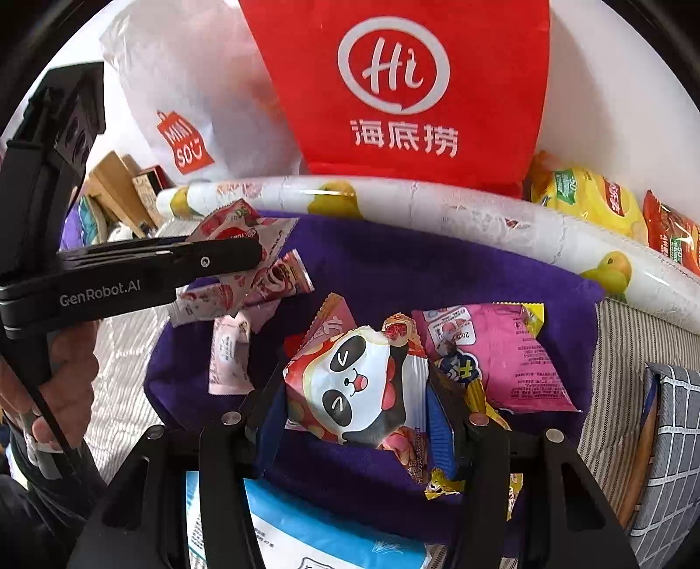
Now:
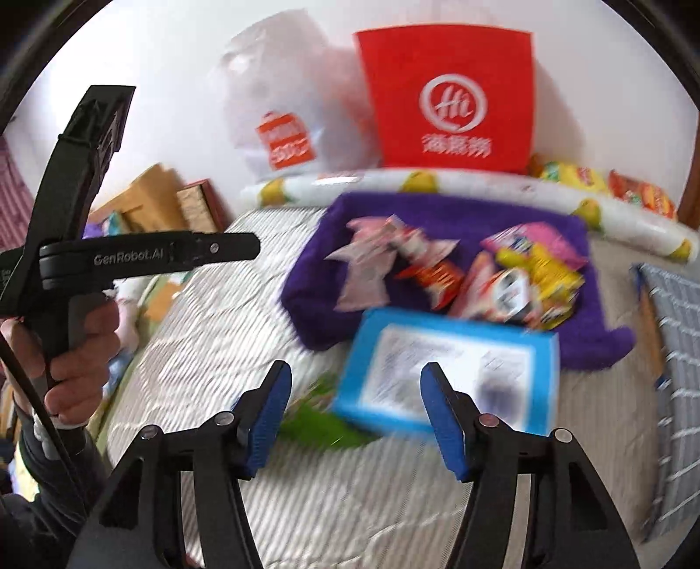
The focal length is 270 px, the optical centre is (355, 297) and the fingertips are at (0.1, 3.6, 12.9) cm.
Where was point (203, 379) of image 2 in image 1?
[112, 429]
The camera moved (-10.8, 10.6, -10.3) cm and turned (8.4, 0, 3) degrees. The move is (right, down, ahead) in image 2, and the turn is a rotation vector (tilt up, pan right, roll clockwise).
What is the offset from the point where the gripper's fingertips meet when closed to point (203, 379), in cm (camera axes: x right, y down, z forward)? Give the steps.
In image 1: (112, 429)
Lens distortion: too large to triangulate
Estimated depth ≈ 27.3 cm
Right of the camera ≈ -18.0 cm
Down from the camera ≈ 9.8 cm
From the fingertips = (right, down, depth) - fingertips = (-18.0, 9.8, 27.3) - (0.1, 3.6, 12.9) = (-18.1, 6.2, 14.4) cm
Is that point where the fingertips would close? no
